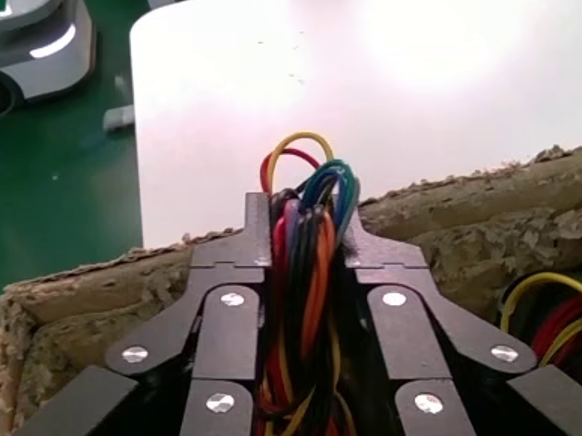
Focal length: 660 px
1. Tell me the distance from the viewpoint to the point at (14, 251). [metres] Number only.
1.575
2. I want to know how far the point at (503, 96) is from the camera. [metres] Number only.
0.623
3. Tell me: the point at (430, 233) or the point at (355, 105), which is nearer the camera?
point at (430, 233)
